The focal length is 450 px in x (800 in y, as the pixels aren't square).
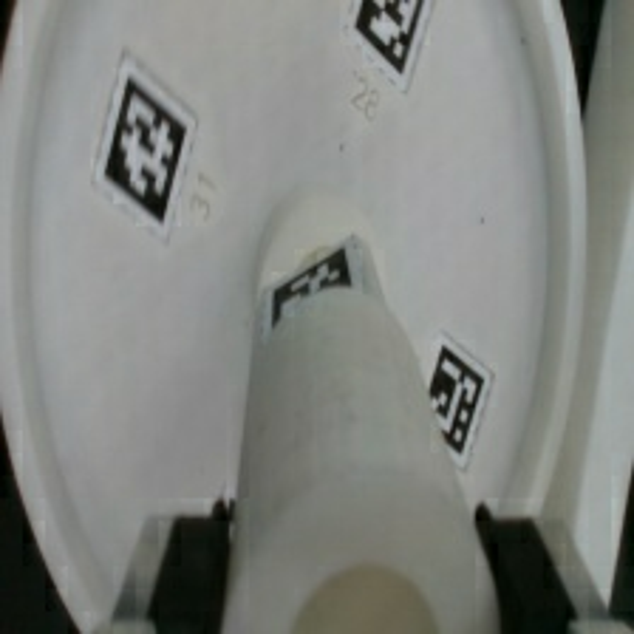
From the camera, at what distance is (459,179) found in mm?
168

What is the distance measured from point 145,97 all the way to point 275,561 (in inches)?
4.45

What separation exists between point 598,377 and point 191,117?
0.154 m

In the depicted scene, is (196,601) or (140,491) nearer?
(196,601)

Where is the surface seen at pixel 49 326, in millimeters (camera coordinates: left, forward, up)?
(90, 148, -3)

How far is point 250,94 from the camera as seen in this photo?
0.500 ft

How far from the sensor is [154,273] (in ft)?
0.502

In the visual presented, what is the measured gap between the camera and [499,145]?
0.555 feet

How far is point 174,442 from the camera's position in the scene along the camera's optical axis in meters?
0.160

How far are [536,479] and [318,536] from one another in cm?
13.9

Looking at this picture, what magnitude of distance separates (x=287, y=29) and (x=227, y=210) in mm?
40

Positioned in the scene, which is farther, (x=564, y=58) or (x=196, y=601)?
(x=564, y=58)

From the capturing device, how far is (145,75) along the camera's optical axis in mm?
146

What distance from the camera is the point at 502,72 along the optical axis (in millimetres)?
166

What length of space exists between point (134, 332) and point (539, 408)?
15.3cm

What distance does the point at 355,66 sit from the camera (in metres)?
0.157

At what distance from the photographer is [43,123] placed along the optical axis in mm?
140

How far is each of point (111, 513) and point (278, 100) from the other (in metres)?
0.100

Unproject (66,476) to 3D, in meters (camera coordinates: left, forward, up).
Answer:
(0.087, 0.153, -0.032)

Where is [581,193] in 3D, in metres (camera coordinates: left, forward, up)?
(-0.095, 0.164, 0.024)

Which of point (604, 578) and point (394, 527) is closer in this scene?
point (394, 527)
